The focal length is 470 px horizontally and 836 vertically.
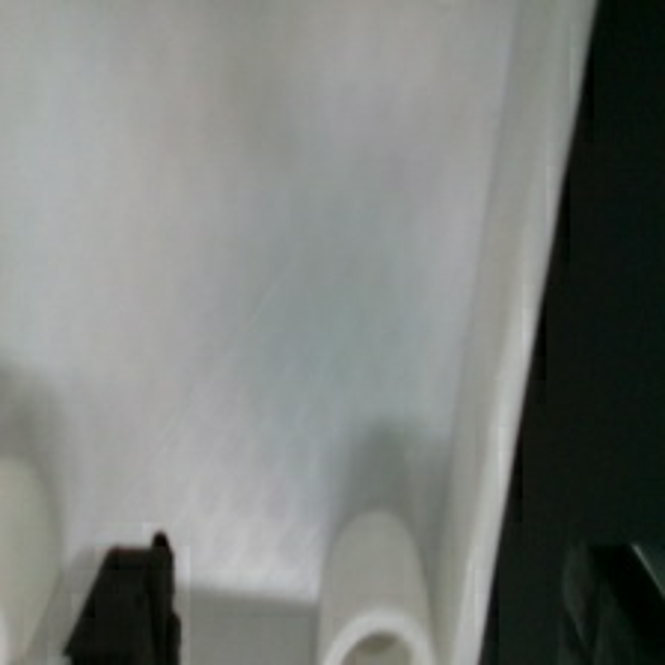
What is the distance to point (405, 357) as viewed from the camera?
0.136m

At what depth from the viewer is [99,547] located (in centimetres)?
14.3

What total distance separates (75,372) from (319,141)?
78 millimetres

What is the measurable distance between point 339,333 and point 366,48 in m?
0.044

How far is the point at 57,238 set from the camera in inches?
5.02

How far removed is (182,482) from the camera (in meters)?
0.140

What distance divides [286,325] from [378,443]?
34 millimetres

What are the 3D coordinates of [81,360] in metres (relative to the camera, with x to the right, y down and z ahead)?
(-0.072, 0.005, 0.133)

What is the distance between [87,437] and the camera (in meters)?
0.137

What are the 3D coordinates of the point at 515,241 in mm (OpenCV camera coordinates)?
(45, -12, 119)

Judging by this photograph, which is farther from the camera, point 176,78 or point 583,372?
point 583,372

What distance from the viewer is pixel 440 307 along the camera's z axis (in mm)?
134

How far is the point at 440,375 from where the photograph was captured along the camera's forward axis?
0.448 feet

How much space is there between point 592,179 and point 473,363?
0.044m

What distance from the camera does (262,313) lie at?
0.133m

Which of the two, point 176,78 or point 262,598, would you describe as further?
point 262,598

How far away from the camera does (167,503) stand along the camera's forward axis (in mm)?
141

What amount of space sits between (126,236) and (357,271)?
6.4 cm

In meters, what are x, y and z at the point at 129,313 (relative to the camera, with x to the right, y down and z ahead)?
(-0.058, -0.002, 0.132)

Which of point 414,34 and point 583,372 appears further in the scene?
point 583,372
